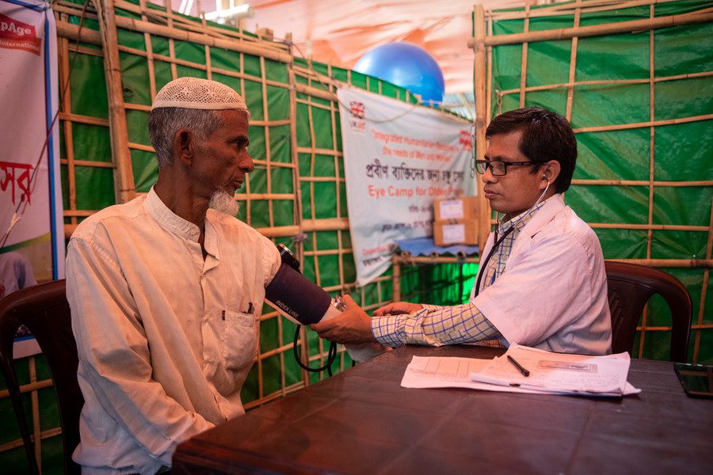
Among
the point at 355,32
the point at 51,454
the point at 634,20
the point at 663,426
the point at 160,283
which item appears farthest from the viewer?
the point at 355,32

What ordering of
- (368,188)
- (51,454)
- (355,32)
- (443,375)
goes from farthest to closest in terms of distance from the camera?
1. (355,32)
2. (368,188)
3. (51,454)
4. (443,375)

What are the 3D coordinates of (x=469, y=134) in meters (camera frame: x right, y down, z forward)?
(1.36, -1.23, 6.34)

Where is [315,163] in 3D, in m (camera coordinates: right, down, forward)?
(-0.34, -0.61, 4.36)

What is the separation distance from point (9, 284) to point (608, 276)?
8.51ft

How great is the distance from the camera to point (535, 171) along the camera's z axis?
6.40ft

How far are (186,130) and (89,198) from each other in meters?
1.31

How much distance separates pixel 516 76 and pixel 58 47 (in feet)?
9.08

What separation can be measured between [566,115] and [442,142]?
7.62 ft

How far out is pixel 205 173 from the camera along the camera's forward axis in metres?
1.77

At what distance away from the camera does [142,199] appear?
181cm

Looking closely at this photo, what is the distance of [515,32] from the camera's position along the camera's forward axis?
141 inches

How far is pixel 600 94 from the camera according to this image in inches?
138

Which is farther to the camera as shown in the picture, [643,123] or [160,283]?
[643,123]

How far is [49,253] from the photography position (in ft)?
8.01

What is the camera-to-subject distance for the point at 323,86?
4.35 meters

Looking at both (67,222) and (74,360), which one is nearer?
(74,360)

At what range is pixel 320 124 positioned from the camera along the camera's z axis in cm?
436

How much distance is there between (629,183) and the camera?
3.53m

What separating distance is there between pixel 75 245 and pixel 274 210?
7.31ft

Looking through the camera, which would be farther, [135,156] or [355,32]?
[355,32]

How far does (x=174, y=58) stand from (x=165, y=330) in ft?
6.69

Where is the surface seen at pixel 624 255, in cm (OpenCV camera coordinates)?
(184, 12, 361)
